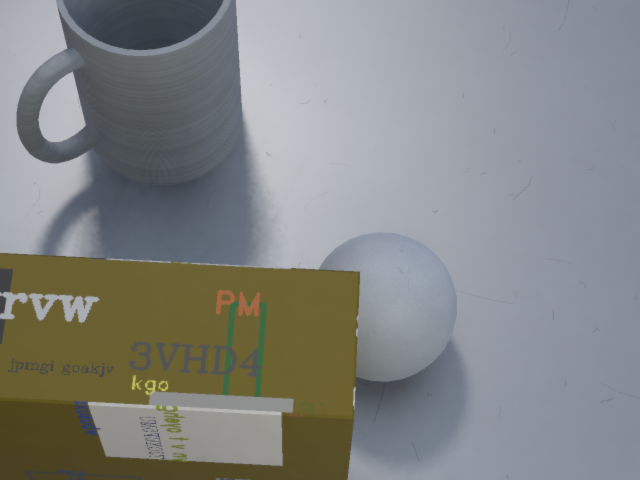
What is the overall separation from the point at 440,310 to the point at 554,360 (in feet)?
0.26

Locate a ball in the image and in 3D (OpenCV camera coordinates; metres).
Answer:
(397, 303), at (0.033, 0.027, 0.643)

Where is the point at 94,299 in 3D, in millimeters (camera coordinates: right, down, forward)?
(-73, 19, 490)

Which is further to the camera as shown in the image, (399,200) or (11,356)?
(399,200)

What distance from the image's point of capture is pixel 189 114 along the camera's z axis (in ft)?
2.26

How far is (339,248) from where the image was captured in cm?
66.8

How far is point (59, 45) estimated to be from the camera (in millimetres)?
775

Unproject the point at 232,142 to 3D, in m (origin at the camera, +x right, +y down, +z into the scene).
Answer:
(-0.043, -0.048, 0.745)

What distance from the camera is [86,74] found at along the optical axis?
26.39 inches

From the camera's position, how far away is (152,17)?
742 mm

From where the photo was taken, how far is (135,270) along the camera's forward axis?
49.5 cm

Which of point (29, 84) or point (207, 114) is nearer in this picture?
point (29, 84)

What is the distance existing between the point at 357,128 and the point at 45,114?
0.513 feet

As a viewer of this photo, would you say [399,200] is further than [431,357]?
Yes

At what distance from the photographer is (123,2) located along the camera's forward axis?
2.375 feet

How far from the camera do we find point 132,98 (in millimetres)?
669

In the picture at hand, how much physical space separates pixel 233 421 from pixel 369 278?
176 millimetres

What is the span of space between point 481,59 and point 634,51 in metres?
0.08
